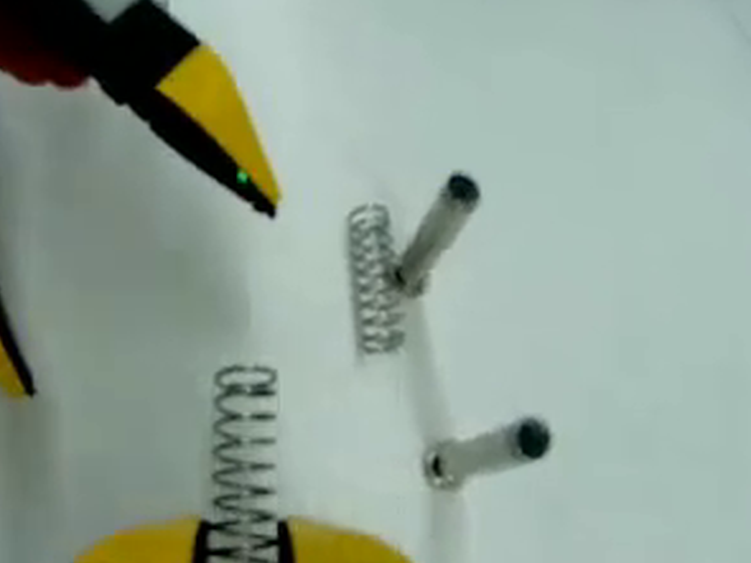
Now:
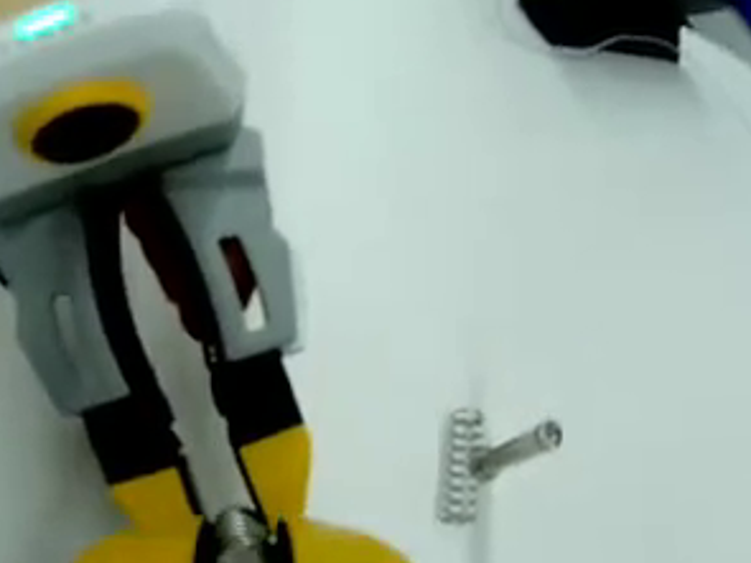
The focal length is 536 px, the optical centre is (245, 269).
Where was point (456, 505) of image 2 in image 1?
[375, 325]
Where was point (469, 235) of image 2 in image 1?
[346, 52]
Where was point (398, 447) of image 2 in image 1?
[292, 271]
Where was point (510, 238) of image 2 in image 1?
[395, 50]
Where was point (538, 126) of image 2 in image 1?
out of view
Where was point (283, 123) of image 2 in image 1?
out of view
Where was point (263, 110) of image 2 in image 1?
out of view
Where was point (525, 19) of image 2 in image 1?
out of view
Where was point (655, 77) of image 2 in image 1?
out of view
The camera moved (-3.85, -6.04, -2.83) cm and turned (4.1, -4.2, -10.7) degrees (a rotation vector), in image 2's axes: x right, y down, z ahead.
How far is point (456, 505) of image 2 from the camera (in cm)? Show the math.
Match in image 1: (375, 325)
Lens distortion: too large to triangulate
Depth ~ 20.8 cm
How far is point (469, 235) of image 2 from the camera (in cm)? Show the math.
Match in image 1: (346, 52)
Lens distortion: too large to triangulate
Depth ~ 28.4 cm
